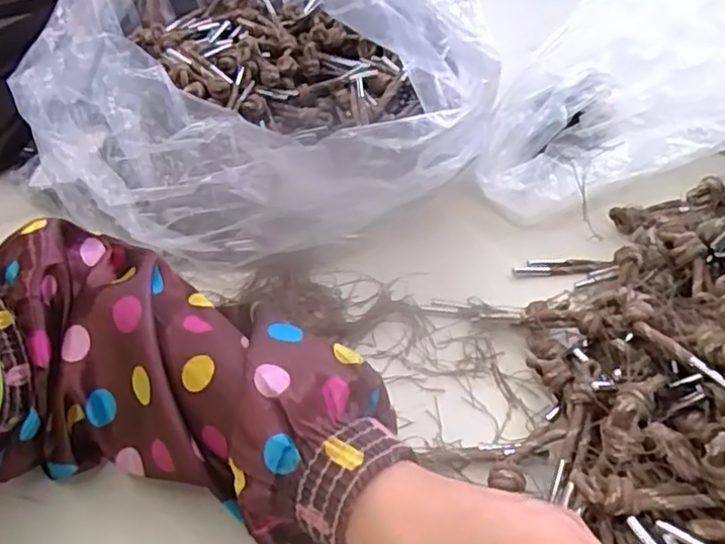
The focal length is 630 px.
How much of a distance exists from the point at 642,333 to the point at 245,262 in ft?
0.792

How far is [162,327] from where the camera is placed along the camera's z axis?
311mm

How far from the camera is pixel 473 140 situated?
1.356 feet

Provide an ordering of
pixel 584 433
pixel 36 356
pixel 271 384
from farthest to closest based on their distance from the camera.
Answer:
1. pixel 584 433
2. pixel 36 356
3. pixel 271 384

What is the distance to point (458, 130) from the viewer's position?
0.376m

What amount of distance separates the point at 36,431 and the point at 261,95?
32.3cm

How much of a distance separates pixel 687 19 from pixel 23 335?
21.09 inches

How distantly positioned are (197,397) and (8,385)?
96 mm

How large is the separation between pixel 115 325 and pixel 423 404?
0.176 meters

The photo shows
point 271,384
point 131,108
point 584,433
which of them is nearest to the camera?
point 271,384

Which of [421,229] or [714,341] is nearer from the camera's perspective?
[714,341]

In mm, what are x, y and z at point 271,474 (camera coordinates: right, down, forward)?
(-37, 82, 257)

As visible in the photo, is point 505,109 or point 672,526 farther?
point 505,109

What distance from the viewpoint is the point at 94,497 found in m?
0.333

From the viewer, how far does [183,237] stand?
1.341ft

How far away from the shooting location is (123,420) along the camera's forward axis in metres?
0.305

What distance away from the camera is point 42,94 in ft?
1.543

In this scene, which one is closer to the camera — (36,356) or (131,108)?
(36,356)

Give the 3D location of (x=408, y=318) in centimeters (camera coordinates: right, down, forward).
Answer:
(2.8, 2.9, 40.9)

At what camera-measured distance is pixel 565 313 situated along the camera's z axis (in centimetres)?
38.3

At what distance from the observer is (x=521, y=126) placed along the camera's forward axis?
0.477 m

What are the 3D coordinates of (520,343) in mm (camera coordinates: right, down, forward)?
(95, 43, 394)

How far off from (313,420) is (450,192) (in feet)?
0.825
